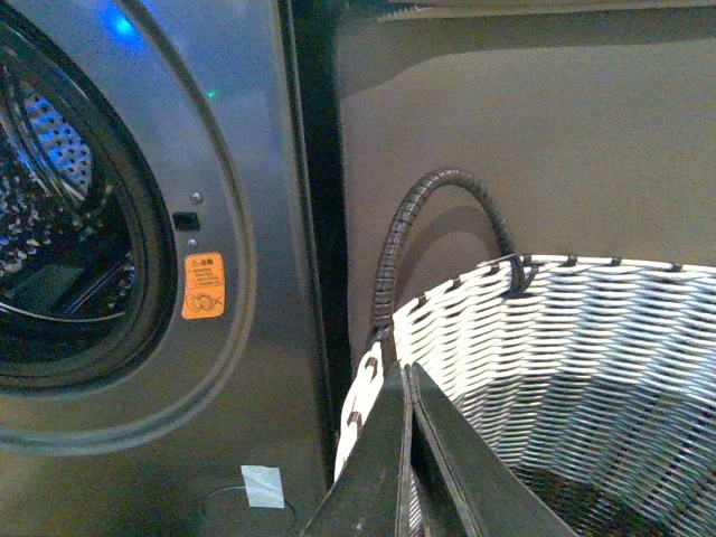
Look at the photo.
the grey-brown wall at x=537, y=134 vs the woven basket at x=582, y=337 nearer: grey-brown wall
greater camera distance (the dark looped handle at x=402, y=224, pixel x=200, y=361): pixel x=200, y=361
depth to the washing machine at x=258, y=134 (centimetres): 29.3
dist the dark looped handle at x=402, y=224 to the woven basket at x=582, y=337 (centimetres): 21.7
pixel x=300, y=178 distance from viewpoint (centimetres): 31.6
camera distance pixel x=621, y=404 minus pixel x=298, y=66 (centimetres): 11.0
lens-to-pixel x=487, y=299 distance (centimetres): 33.0
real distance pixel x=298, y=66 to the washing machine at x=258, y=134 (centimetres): 5.0
